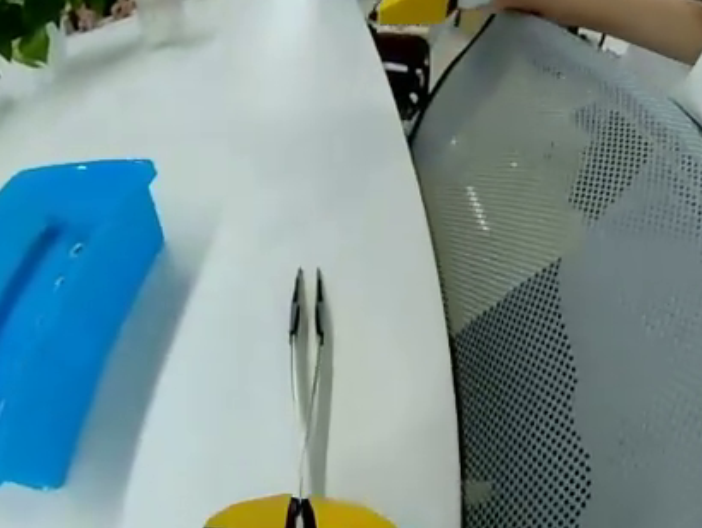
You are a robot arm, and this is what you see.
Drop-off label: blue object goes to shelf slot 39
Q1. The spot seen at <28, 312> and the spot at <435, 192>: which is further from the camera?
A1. The spot at <435, 192>.

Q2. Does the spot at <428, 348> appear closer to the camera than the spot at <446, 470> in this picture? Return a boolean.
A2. False

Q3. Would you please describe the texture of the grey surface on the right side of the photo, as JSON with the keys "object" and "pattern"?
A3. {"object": "grey surface on the right", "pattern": "mesh of small holes"}

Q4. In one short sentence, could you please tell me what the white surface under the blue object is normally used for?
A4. It is a table, normally used for placing things on or working at.

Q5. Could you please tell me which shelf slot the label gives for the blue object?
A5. Shelf slot 39

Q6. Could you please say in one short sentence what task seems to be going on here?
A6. A gripper with slender tips seems to be moving over a white table near a blue object, perhaps to pick something up.

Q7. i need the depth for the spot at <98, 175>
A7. 0.165 m.

